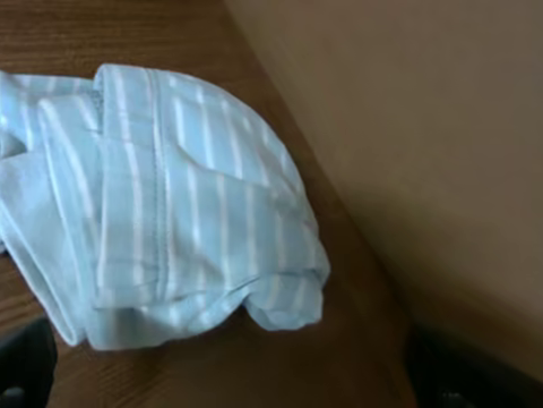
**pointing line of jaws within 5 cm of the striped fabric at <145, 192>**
yes

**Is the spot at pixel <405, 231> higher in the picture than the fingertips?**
Yes.

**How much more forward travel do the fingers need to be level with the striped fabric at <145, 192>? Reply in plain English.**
Along where the gripper points, the separation between its tips and the striped fabric at <145, 192> is 4.2 cm.

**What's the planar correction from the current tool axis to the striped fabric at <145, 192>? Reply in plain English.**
The alignment correction needed for the striped fabric at <145, 192> in gripper coordinates is 3.1 cm left and 2.3 cm up.

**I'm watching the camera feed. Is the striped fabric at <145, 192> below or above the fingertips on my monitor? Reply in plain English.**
In the picture, the striped fabric at <145, 192> is above the fingertips.

